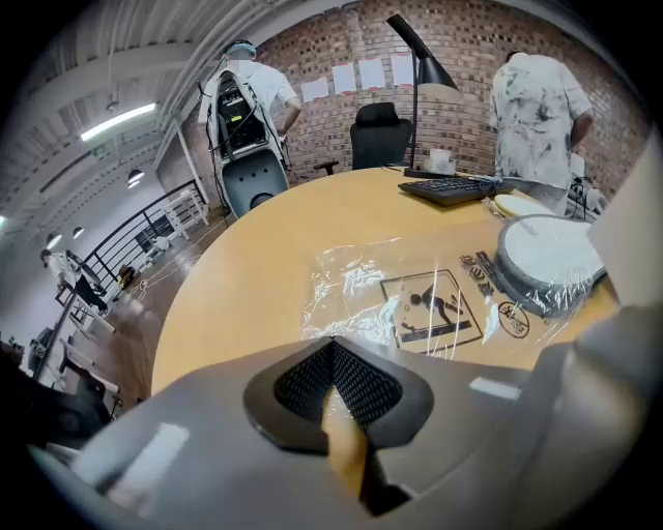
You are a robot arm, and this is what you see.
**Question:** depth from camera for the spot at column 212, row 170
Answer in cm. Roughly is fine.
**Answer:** 256 centimetres.

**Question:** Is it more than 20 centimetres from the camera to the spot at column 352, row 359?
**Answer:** Nope.

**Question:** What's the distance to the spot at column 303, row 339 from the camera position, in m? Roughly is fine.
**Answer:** 0.13 metres.

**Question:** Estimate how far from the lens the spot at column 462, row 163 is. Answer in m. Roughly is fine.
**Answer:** 1.03 metres.

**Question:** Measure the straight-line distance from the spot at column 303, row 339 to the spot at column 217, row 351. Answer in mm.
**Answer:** 88 millimetres.

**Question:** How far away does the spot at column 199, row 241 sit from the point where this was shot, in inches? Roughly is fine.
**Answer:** 86 inches.

